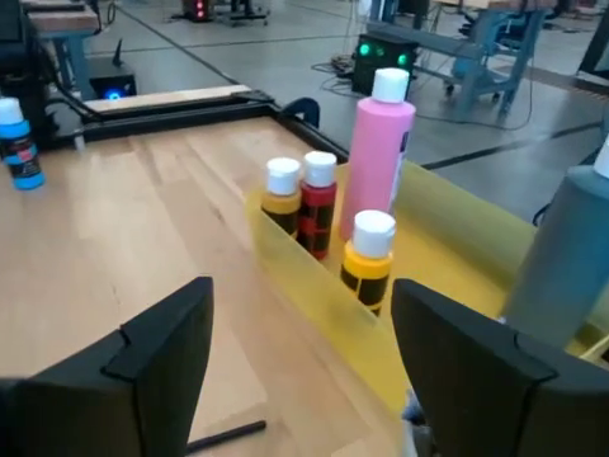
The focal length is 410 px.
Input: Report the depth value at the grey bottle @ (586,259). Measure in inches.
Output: 10.7 inches
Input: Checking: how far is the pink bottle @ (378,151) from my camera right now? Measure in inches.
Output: 14.3 inches
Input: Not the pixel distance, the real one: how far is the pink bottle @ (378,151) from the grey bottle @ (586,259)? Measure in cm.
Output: 16.8 centimeters
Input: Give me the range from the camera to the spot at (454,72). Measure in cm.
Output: 352.6 centimeters
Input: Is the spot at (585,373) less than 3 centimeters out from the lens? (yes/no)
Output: no
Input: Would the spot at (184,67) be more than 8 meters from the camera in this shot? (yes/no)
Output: no
